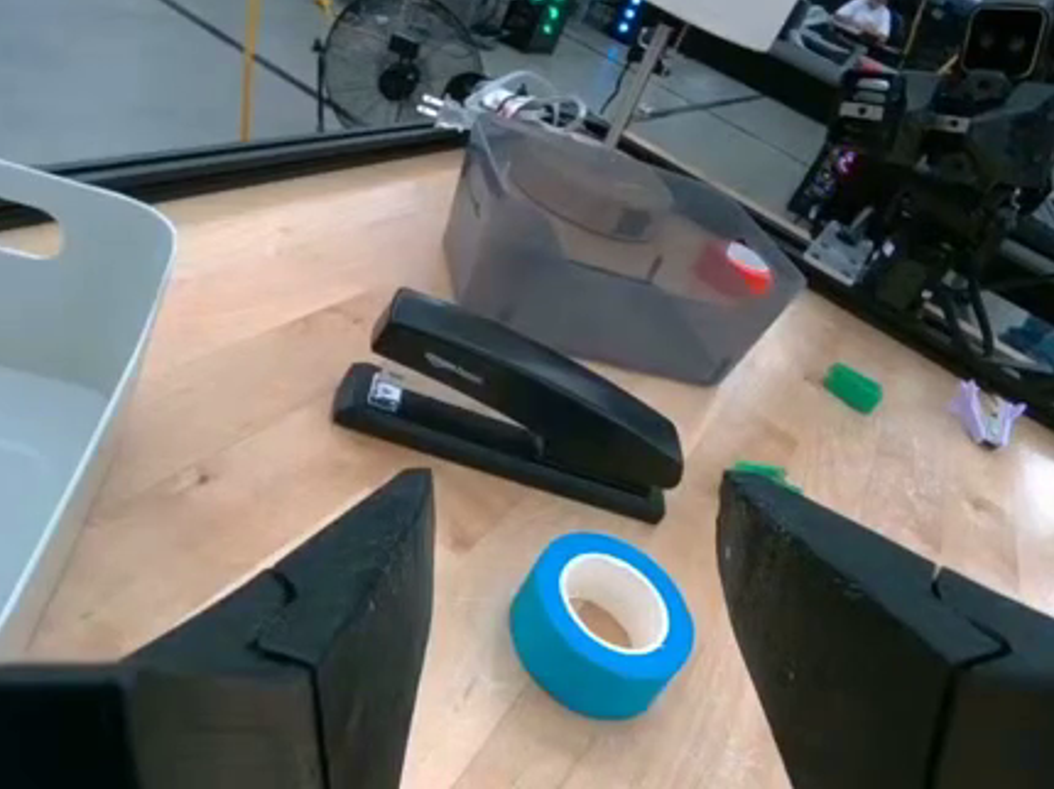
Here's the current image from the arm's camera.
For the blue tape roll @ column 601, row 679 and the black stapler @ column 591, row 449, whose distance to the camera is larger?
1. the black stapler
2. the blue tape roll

1. the black stapler

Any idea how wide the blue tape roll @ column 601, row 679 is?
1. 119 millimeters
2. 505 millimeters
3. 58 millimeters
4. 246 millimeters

3. 58 millimeters

